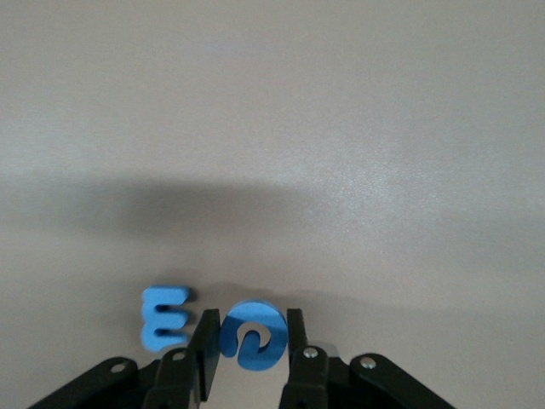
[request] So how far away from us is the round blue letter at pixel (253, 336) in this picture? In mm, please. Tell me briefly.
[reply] The distance between the lens and the round blue letter at pixel (253, 336) is 146 millimetres.
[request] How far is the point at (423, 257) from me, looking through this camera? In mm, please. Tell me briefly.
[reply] The point at (423, 257) sits 189 millimetres from the camera.
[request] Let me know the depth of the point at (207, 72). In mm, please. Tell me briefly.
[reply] The camera sees the point at (207, 72) at a depth of 185 millimetres.
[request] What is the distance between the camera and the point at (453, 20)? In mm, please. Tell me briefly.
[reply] The camera sees the point at (453, 20) at a depth of 185 millimetres.
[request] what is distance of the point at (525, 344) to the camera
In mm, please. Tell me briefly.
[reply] The z-distance from the camera to the point at (525, 344) is 191 millimetres.
